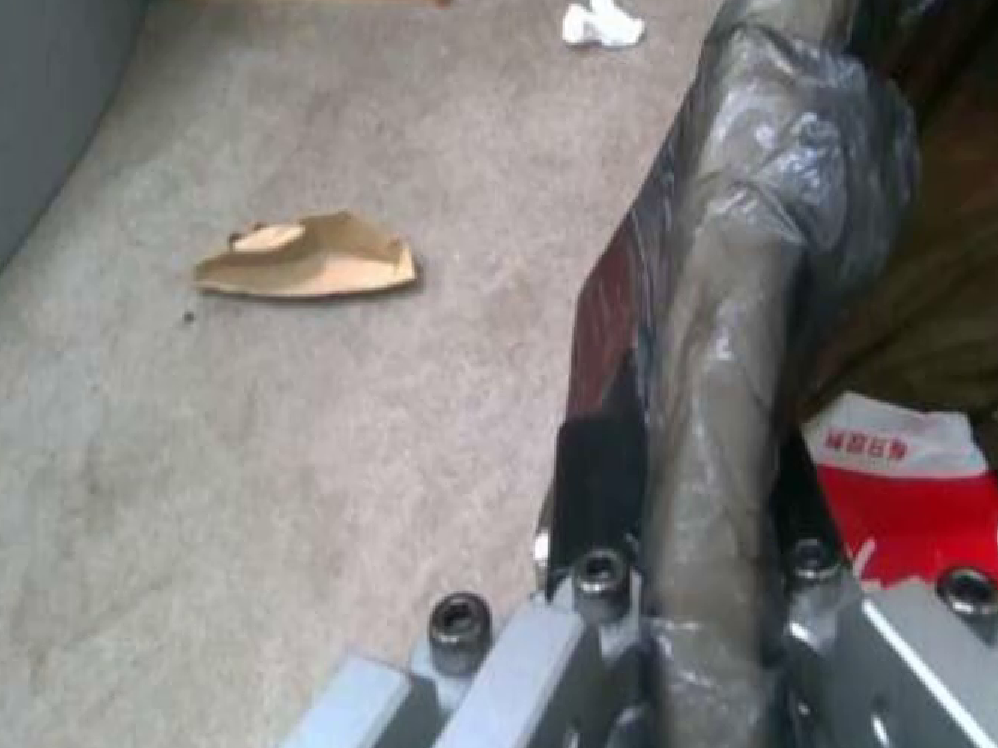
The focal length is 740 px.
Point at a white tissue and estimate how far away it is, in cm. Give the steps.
Pixel: (599, 24)
Opposite edges: (573, 4), (621, 47)
Span in the image = √((621 − 573)² + (47 − 4)²) = 64 px
Actual span ≈ 9.0 cm
Depth = focal length × actual span / span in the image = 740 × 9.0 / 64 = 104.1 cm
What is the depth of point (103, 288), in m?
0.78
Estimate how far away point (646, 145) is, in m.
0.85
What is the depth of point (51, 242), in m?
0.82
